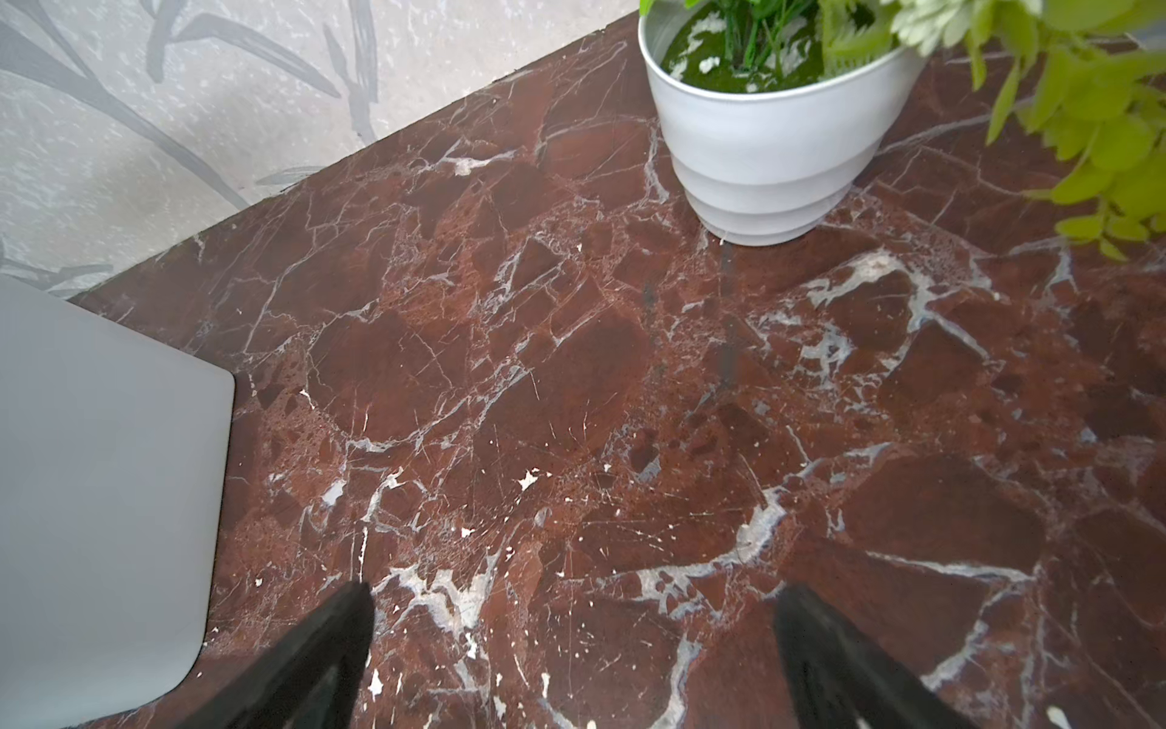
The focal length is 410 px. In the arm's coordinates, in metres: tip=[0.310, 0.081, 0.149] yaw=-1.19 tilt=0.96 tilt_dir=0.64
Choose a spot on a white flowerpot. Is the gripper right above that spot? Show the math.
White flowerpot: at (771, 155)
Where the gripper would land: (656, 587)
Error right in the image ≈ 0.080 m
Error up in the image ≈ 0.165 m
Image right, in the arm's axes = (cos(yaw), sin(yaw)) = (cos(-1.19), sin(-1.19)) = (0.372, -0.928)
Image up, in the arm's axes = (-sin(yaw), cos(yaw)) = (0.928, 0.372)
Move = error right × image right + error up × image up = 0.080 × (0.372, -0.928) + 0.165 × (0.928, 0.372) = (0.183, -0.013) m
Target = tip + move = (0.310, 0.081) + (0.183, -0.013) = (0.493, 0.068) m
Distance to move = √(0.183² + (-0.013)²) = 0.183 m
Lined up (within 0.02 m)? 0.183 ≥ 0.02, so no
